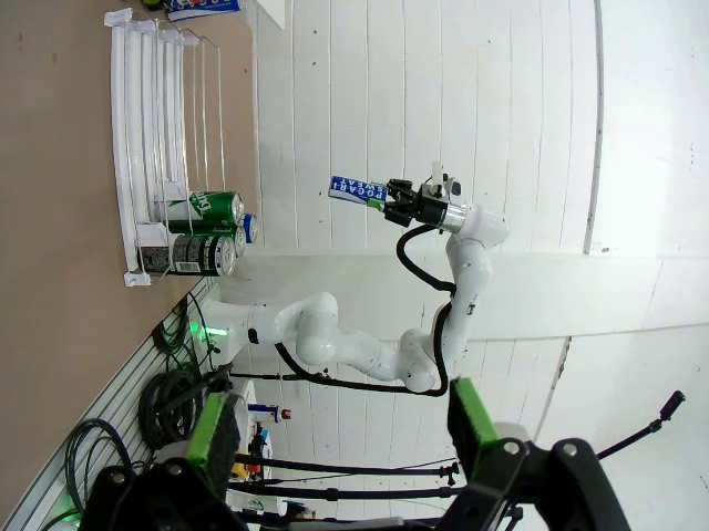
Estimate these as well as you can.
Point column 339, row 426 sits 2.74 m from the camera.
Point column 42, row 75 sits 0.29 m from the camera.
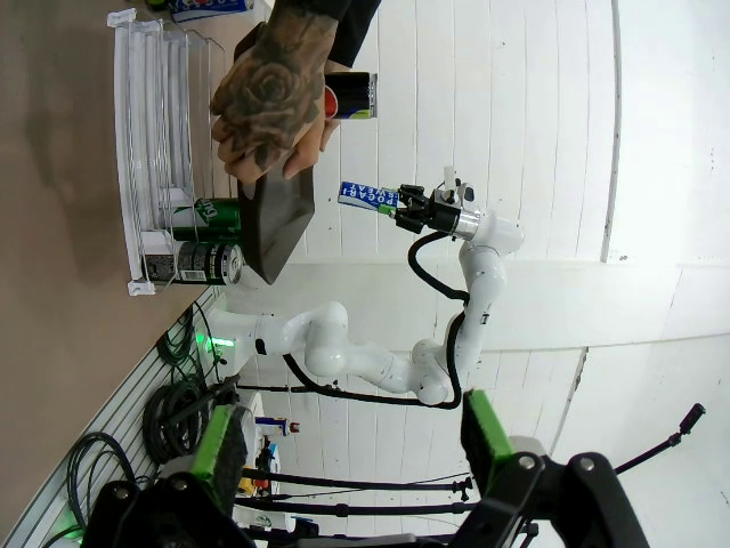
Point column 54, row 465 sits 0.32 m from the camera.
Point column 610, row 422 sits 2.66 m from the camera.
